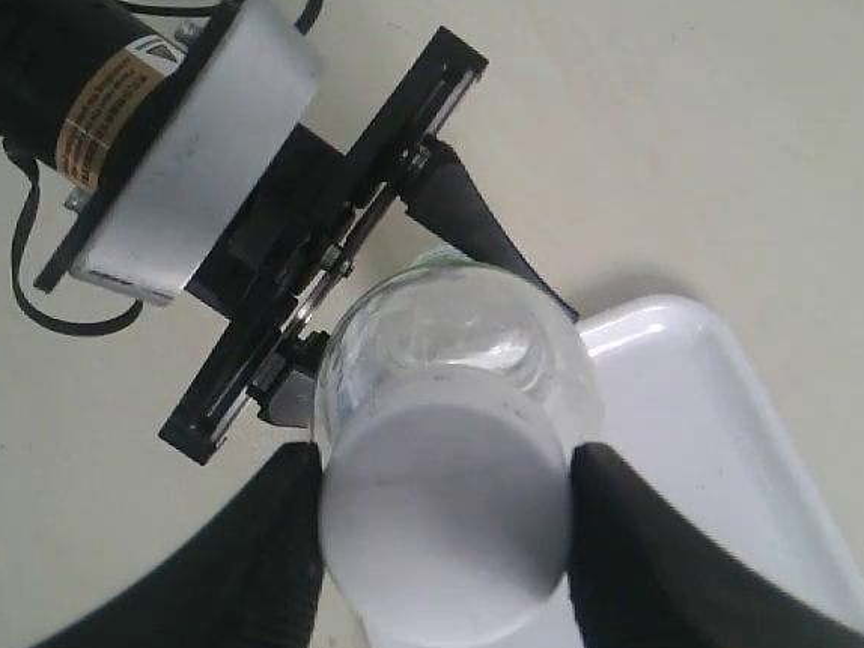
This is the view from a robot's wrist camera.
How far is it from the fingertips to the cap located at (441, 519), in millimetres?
22mm

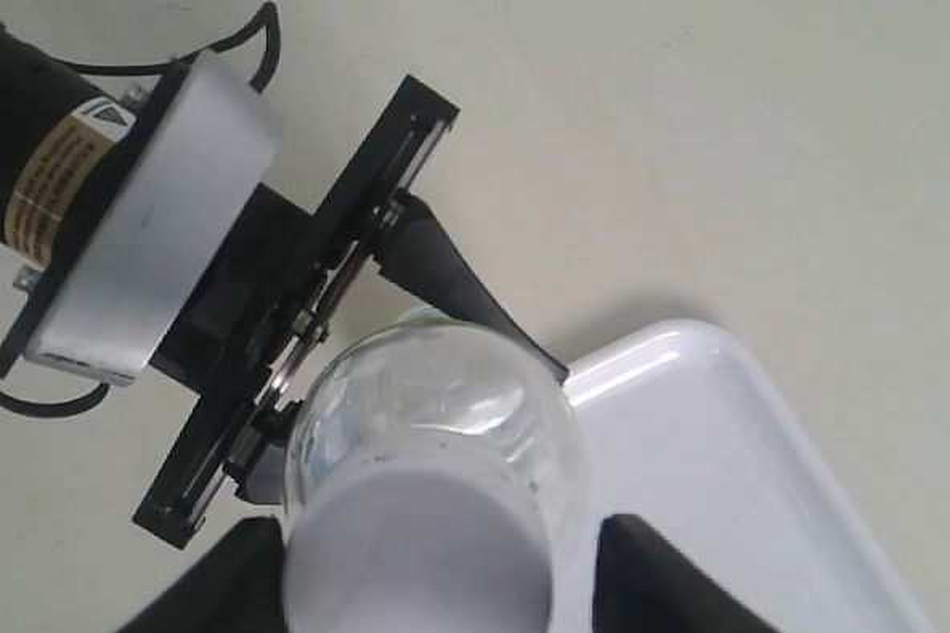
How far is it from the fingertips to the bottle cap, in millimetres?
19mm

